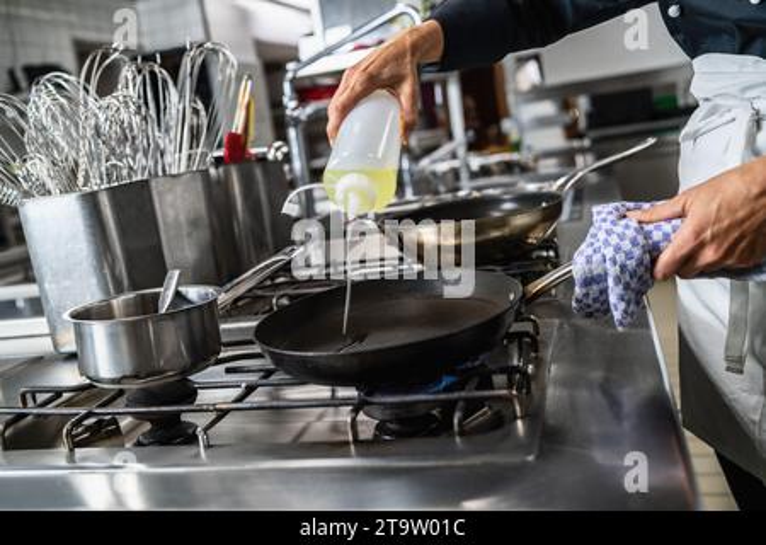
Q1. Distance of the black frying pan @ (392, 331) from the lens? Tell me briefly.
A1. About 1.25 metres.

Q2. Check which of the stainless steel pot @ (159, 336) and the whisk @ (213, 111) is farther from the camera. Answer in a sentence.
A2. The whisk is deeper.

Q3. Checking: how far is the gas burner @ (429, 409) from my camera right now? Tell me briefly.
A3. Estimated at 1.11 metres.

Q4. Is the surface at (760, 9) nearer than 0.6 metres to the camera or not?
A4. nope

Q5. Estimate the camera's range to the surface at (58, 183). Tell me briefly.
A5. Somewhere near 1.47 metres.

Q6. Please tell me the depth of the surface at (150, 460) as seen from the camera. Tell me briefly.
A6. Close to 1.08 metres.

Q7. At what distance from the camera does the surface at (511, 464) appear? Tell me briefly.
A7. Close to 0.99 metres.

